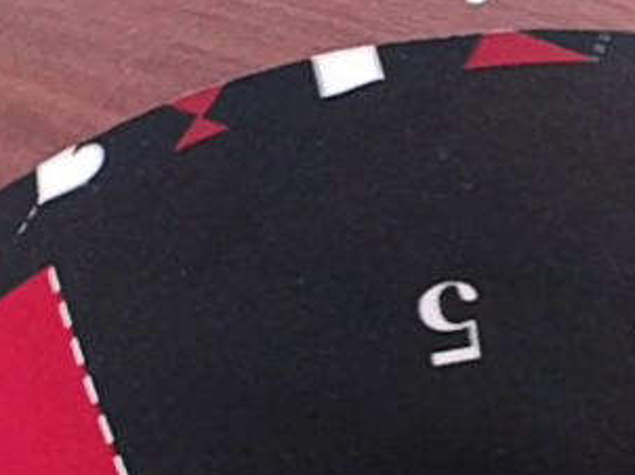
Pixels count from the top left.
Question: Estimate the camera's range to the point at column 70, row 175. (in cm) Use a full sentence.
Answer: Measured from the camera, the point at column 70, row 175 is 13.7 centimeters away.

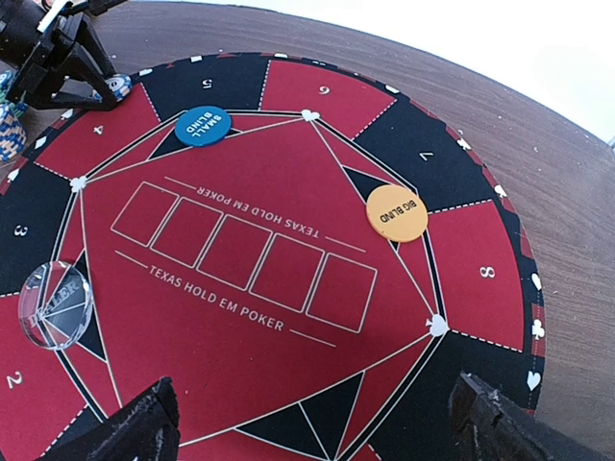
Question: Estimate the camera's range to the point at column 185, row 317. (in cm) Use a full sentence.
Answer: Measured from the camera, the point at column 185, row 317 is 18.2 centimeters away.

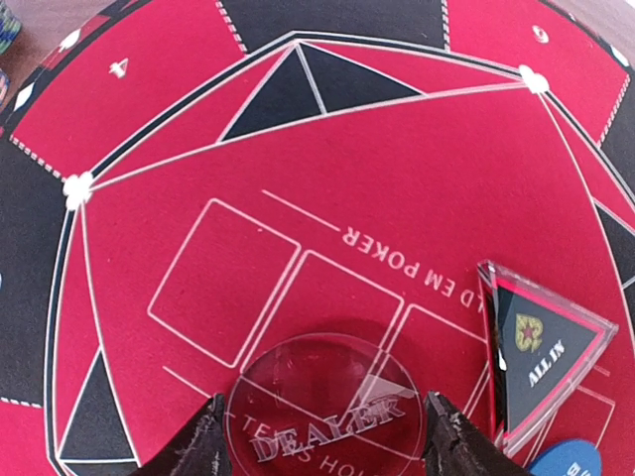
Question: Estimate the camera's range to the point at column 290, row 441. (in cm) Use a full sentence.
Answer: Measured from the camera, the point at column 290, row 441 is 9.1 centimeters away.

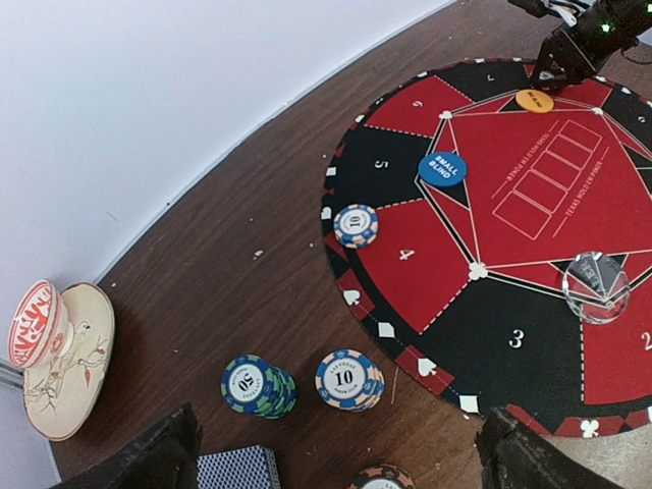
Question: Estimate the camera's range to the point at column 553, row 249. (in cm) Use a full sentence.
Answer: Measured from the camera, the point at column 553, row 249 is 25.0 centimeters away.

